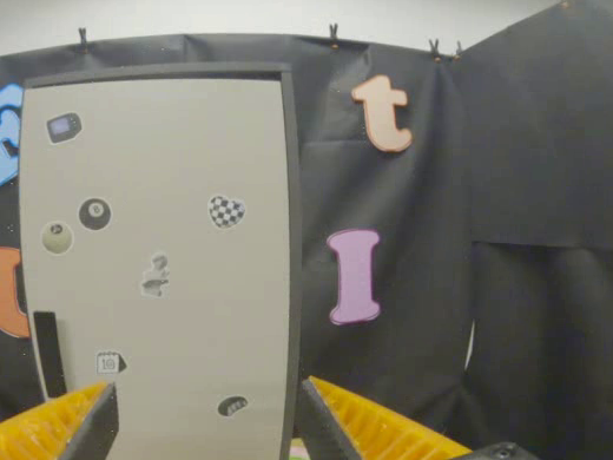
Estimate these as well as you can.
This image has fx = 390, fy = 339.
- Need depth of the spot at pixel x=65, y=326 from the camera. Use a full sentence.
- The estimated depth of the spot at pixel x=65, y=326 from the camera is 42.3 cm.
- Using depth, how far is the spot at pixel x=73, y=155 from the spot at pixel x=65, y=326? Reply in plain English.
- Straight-line distance, the spot at pixel x=73, y=155 to the spot at pixel x=65, y=326: 26.6 cm.
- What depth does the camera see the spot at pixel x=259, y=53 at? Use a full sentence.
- Measured from the camera, the spot at pixel x=259, y=53 is 107.0 cm away.
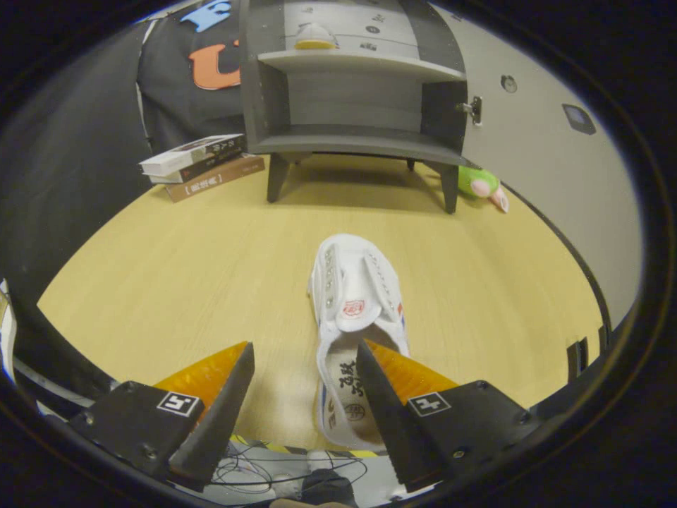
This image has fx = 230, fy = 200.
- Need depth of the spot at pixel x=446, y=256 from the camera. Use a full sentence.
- The estimated depth of the spot at pixel x=446, y=256 from the camera is 29.6 cm.
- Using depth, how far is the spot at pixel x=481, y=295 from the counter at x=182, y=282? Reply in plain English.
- Straight-line distance, the spot at pixel x=481, y=295 to the counter at x=182, y=282: 36.2 cm.
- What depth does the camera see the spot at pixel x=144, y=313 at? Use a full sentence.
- Measured from the camera, the spot at pixel x=144, y=313 is 18.5 cm away.
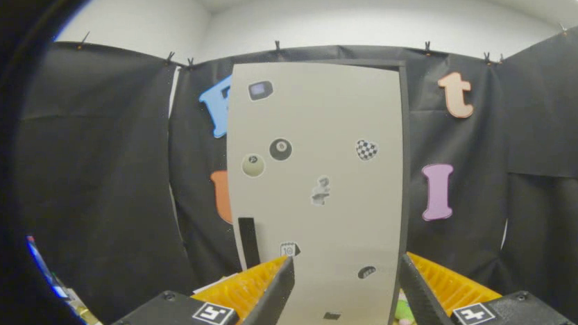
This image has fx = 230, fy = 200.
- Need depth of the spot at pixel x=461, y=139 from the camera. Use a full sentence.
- The estimated depth of the spot at pixel x=461, y=139 from the camera is 80.7 cm.
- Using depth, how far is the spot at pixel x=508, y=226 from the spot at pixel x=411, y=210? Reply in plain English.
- Straight-line distance, the spot at pixel x=508, y=226 to the spot at pixel x=411, y=210: 54.5 cm.
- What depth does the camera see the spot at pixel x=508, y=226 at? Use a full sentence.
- Measured from the camera, the spot at pixel x=508, y=226 is 65.1 cm away.
